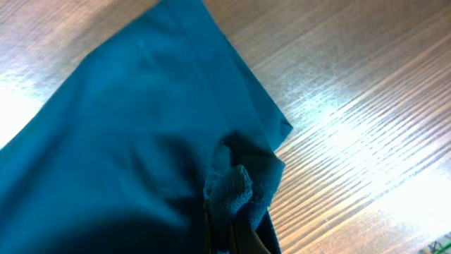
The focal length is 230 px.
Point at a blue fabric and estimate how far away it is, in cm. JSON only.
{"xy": [156, 133], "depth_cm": 18.5}
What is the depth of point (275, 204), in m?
0.243
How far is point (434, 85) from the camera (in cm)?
21.9
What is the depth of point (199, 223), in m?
0.071
